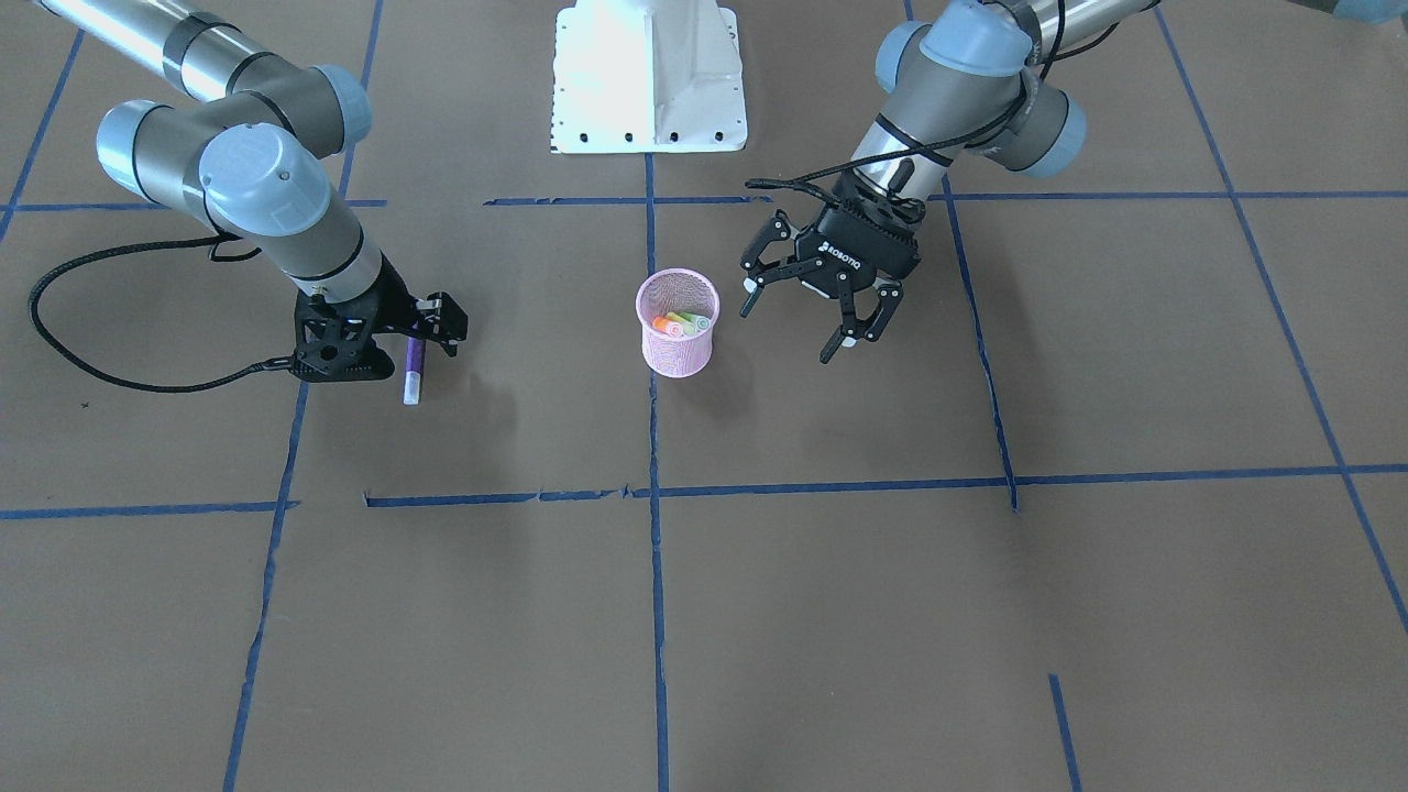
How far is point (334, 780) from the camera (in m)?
0.708
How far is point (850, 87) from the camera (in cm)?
109.0
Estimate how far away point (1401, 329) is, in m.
0.968
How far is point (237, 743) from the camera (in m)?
0.722
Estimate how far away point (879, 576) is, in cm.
80.9
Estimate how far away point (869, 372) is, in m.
0.909
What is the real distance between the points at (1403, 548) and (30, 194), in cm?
168.7
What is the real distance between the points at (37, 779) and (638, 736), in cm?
55.1
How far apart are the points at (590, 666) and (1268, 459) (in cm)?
80.3
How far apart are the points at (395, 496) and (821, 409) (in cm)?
48.3
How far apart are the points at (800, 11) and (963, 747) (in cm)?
101.4
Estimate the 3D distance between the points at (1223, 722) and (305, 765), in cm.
89.4
